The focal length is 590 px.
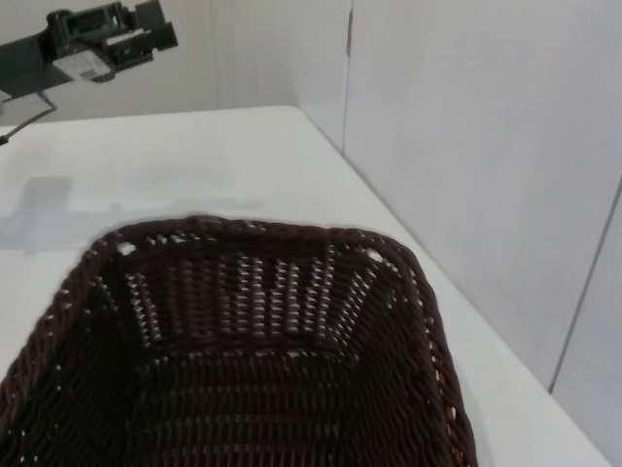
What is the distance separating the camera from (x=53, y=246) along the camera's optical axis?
64.0 cm

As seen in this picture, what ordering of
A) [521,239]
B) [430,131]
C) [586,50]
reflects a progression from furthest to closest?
1. [430,131]
2. [521,239]
3. [586,50]

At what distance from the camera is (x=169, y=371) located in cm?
47.5

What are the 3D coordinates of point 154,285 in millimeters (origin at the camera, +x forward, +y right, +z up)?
(466, -129, -40)

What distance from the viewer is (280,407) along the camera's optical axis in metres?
0.45

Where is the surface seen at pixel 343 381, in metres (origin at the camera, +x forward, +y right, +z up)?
(0.471, 0.021, -0.117)

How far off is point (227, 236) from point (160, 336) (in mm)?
100

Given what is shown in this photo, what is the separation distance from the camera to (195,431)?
42.5 centimetres

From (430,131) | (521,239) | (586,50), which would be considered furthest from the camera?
(430,131)

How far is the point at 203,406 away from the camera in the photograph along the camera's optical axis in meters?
0.45

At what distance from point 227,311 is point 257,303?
0.03 meters

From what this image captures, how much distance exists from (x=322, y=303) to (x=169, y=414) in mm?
146

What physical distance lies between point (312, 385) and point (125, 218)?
0.34 metres

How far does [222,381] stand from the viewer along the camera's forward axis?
0.47 metres

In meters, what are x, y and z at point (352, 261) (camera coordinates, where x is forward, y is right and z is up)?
(0.472, 0.028, -0.021)

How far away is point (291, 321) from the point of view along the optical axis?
0.50 m

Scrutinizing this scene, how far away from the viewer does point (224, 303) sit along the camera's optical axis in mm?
486

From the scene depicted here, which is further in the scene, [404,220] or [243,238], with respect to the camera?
[404,220]

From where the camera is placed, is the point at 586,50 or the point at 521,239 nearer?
the point at 586,50

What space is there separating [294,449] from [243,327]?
0.380 ft

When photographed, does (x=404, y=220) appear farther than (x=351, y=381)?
Yes

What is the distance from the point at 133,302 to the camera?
464 millimetres

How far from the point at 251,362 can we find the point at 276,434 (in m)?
0.08
